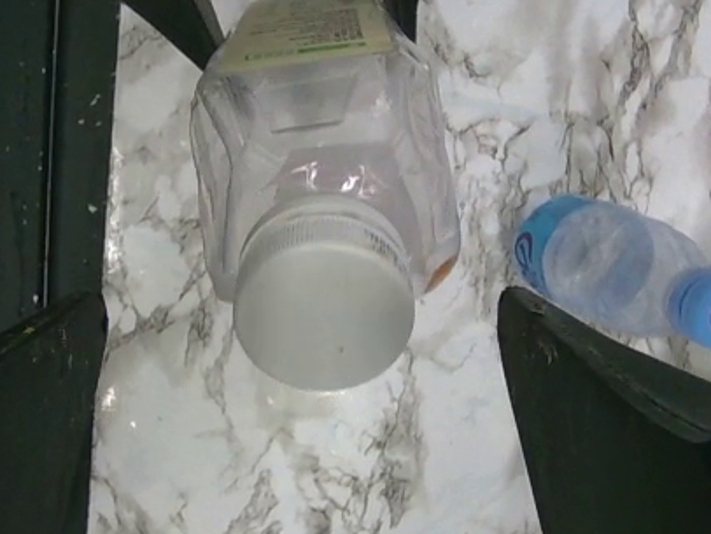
Left or right: which way does the blue-labelled bottle travel to reach the white cap at pixel <324, 302> in this shot?
left
i need to know: does the white cap at pixel <324, 302> go farther from the camera or closer to the camera when it's moved to the blue-labelled bottle?
farther
